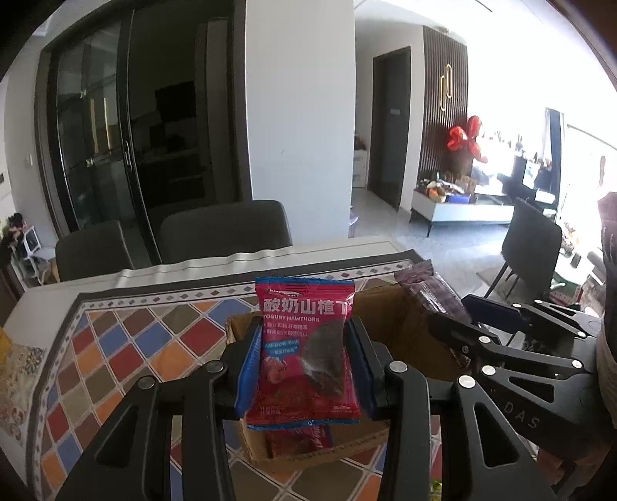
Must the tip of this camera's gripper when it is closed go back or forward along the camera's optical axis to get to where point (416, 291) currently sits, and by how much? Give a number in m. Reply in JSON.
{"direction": "forward", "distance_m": 0.024}

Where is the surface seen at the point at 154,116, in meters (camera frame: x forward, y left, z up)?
(2.273, 2.046, 1.974)

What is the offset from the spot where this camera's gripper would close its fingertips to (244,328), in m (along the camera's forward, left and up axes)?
(0.101, 0.063, -0.033)

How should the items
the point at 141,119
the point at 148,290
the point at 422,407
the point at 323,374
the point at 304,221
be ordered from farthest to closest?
the point at 141,119 > the point at 304,221 > the point at 148,290 > the point at 323,374 > the point at 422,407

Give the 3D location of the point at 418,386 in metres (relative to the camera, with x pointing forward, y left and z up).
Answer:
(0.063, -0.037, -0.040)

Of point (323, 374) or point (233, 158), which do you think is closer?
point (323, 374)

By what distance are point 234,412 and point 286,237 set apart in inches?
23.82

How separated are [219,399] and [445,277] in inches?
78.33

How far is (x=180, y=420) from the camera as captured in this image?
0.249 meters

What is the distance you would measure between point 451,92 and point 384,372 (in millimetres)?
2791

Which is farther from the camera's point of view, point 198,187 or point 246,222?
point 198,187

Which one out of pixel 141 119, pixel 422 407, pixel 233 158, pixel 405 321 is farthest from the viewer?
pixel 141 119

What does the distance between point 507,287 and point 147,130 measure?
451.9 cm

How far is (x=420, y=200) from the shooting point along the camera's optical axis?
7.180 ft

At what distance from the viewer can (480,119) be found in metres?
1.773

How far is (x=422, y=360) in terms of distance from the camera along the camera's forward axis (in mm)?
272

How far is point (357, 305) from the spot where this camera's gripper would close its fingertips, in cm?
14.2

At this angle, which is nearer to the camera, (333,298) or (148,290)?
(333,298)

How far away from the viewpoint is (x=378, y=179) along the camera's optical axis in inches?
127.83

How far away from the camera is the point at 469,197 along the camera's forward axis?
2030mm

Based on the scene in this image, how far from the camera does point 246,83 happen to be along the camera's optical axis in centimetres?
91.4

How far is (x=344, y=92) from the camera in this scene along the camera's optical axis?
1.047m

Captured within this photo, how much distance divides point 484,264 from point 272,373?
2.425 m

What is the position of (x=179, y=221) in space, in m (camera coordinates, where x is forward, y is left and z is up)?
(0.576, 0.344, 0.110)

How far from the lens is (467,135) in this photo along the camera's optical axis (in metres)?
1.899

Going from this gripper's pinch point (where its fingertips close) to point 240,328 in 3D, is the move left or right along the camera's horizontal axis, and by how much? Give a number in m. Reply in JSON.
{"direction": "left", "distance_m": 0.066}

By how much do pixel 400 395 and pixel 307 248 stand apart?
22.58 inches
